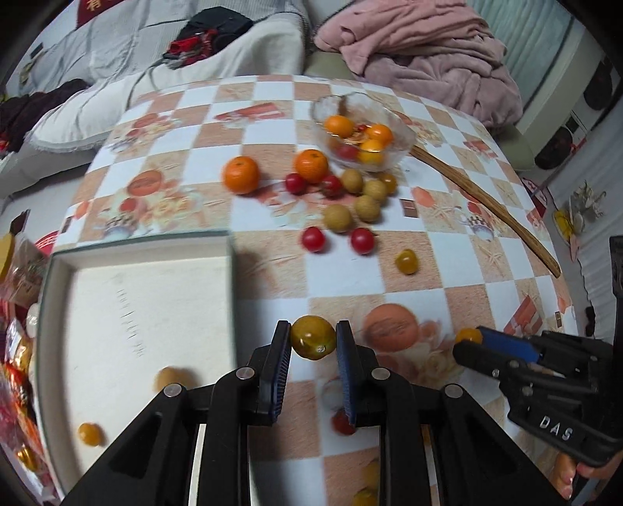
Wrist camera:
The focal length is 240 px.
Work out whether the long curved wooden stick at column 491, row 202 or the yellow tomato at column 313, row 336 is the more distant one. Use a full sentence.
Between the long curved wooden stick at column 491, row 202 and the yellow tomato at column 313, row 336, the one lying at greater depth is the long curved wooden stick.
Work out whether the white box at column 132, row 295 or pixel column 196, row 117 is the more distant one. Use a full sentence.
Between the white box at column 132, row 295 and pixel column 196, row 117, the one lying at greater depth is pixel column 196, row 117.
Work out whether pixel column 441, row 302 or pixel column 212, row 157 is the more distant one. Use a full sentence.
Between pixel column 441, row 302 and pixel column 212, row 157, the one lying at greater depth is pixel column 212, row 157.
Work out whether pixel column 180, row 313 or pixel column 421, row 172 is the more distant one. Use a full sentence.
Between pixel column 180, row 313 and pixel column 421, row 172, the one lying at greater depth is pixel column 421, row 172.
